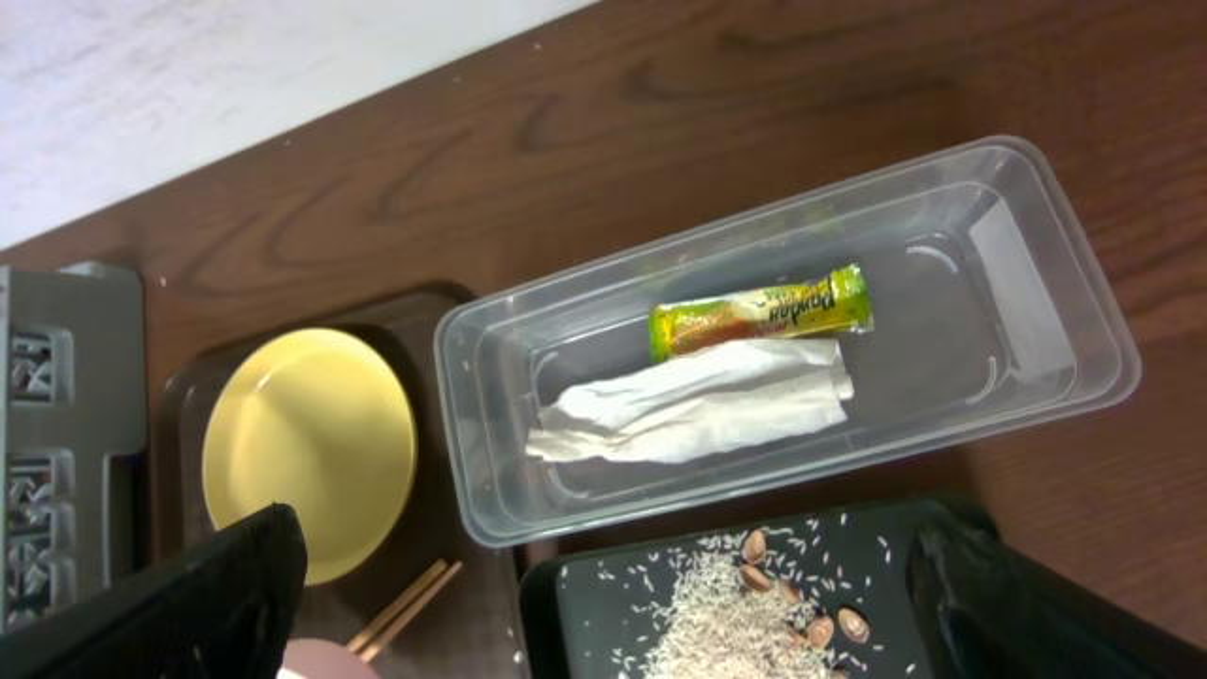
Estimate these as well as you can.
I need the width of the white napkin at <747, 393>. Use meters.
Answer:
0.062
Distance, the white napkin at <747, 393> to the yellow plate at <312, 425>? Use meters.
Answer:
0.332
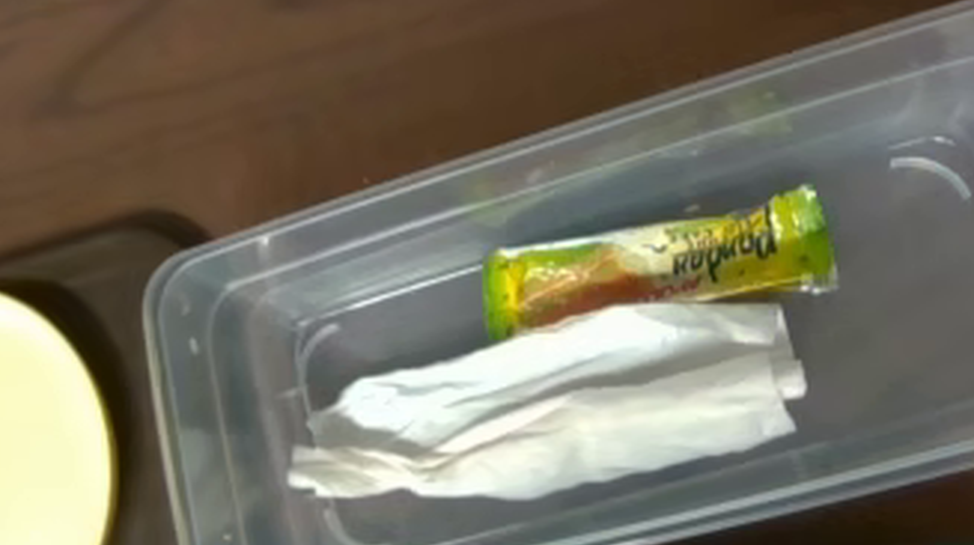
Distance, the yellow-green wrapper at <758, 248> to the white napkin at <638, 388>? Use meters.
Answer:
0.070
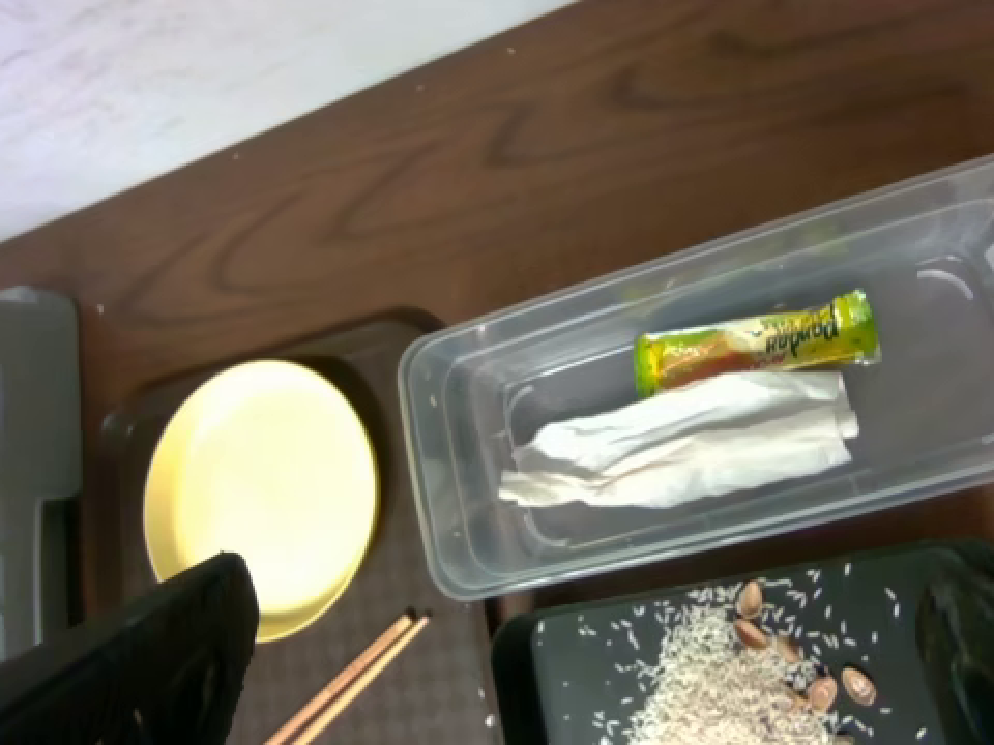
Distance, the yellow-green wrapper at <825, 334> to the chopstick at <384, 644>? Use meters.
Answer:
0.328
